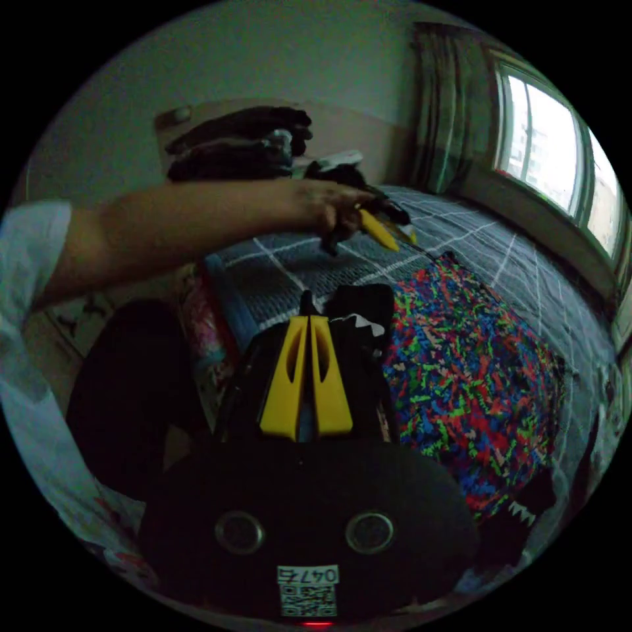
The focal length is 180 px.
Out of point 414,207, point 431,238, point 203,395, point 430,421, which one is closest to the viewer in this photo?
point 430,421

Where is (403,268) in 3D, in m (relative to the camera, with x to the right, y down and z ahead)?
(0.235, -0.135, 0.452)

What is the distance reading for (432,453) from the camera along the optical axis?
177mm

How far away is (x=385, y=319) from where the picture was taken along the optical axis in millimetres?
312

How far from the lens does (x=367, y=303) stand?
1.105 ft

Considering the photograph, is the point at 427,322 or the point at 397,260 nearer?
the point at 427,322

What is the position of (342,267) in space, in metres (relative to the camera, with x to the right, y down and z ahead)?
(0.064, -0.127, 0.439)

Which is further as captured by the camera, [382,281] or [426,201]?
[426,201]

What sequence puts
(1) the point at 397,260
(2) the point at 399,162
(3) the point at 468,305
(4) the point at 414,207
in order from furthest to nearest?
(2) the point at 399,162 > (4) the point at 414,207 > (1) the point at 397,260 > (3) the point at 468,305

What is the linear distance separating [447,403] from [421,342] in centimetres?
11.2

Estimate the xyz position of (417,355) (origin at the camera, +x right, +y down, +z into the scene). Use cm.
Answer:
(16.7, 5.8, 27.6)

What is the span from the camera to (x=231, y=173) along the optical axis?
0.445 m

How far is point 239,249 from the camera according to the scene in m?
0.494

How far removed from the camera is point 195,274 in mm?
434

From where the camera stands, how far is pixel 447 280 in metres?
0.424

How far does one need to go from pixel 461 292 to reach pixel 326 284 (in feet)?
1.176

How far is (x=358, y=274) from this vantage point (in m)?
0.421

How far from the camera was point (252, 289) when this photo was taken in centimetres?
37.4

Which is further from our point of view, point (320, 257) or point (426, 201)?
point (426, 201)

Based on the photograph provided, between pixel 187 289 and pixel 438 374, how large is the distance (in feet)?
1.878

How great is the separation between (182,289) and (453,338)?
0.644 meters

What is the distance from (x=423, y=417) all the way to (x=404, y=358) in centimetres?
9.6

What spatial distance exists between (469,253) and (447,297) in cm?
39.8
